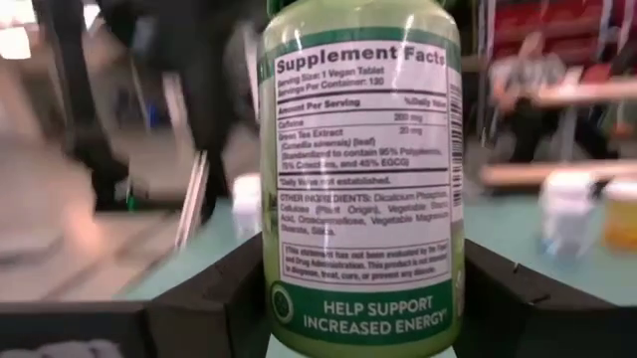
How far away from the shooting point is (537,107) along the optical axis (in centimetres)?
226.3

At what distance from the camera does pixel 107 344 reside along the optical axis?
0.119ft

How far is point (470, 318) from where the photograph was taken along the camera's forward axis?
7.5cm

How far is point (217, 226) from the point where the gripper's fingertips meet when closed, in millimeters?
440

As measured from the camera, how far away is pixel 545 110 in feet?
7.487

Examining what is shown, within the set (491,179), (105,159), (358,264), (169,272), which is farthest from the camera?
(105,159)

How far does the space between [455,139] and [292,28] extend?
43mm

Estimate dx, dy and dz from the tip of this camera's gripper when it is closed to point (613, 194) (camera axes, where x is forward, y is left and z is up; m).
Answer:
(0.233, -0.304, 0.004)

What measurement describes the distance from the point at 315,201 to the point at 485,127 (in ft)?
12.229

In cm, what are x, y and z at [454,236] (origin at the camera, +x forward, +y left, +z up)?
(7.1, -2.9, -1.2)

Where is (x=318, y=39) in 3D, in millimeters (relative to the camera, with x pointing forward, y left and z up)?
(66, 0, 29)

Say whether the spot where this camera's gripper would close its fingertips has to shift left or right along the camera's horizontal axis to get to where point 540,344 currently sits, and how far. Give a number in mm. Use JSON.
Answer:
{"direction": "right", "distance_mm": 27}

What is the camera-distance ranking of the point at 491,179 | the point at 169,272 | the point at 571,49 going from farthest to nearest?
the point at 571,49, the point at 491,179, the point at 169,272

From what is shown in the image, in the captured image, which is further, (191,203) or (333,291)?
(191,203)

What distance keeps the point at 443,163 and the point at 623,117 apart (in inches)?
165.23

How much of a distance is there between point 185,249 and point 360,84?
1.479 ft

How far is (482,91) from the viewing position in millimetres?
3357

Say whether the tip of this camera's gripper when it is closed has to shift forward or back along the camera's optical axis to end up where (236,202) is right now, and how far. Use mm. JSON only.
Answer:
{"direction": "forward", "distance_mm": 326}

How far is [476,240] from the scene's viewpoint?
390mm

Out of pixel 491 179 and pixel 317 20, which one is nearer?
pixel 317 20

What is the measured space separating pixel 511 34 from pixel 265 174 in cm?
416.2

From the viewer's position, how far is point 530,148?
95.63 inches

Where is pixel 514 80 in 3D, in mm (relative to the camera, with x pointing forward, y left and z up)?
(2600, -1577, 818)

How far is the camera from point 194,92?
1.622ft

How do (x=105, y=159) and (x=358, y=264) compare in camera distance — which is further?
(x=105, y=159)

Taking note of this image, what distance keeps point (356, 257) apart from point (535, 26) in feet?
14.058

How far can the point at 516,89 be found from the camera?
2487 mm
